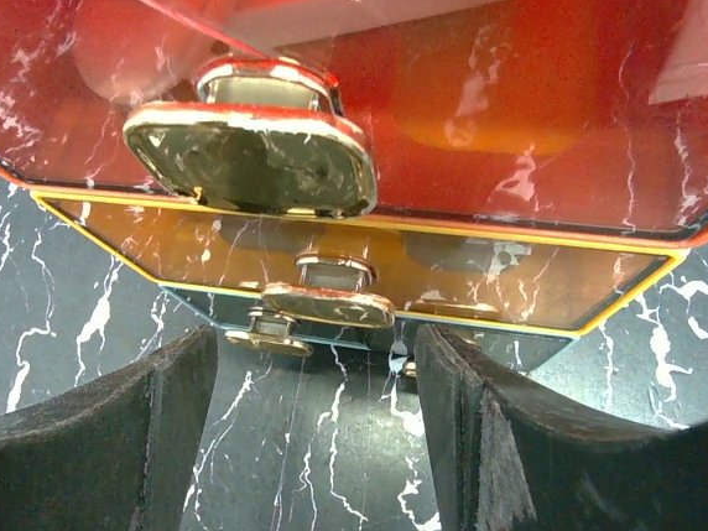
From where the picture was taken, the spot at [178, 25] is about 6.7 cm away.
The depth of the spot at [116, 51] is 7.4 cm.
Between the spot at [204, 233] and the spot at [418, 444], the one that comes first in depth is the spot at [204, 233].
Of the spot at [631, 164] and the spot at [32, 297], the camera is farther from the spot at [32, 297].
In this image, the depth of the spot at [185, 246] is roughly 14.8 cm.
As the crow flies, the spot at [204, 233] to the spot at [185, 246] is 1.8 cm.
